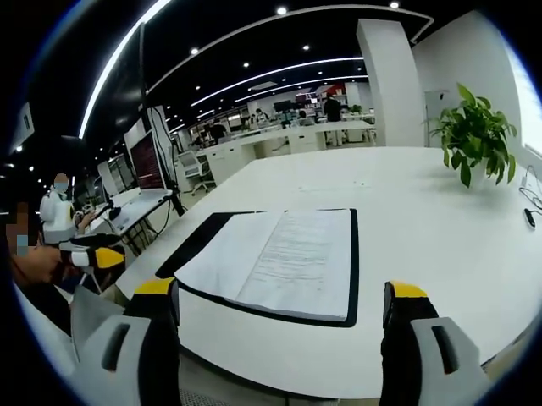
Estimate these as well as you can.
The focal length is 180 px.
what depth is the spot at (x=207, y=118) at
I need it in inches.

216.2 inches

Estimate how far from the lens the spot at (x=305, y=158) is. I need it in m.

1.009 meters

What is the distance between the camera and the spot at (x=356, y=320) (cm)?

20.3 centimeters

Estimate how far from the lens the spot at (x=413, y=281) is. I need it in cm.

21.9 centimeters

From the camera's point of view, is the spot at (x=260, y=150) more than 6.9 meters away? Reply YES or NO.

NO

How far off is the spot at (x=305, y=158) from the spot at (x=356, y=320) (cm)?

92.3 centimeters

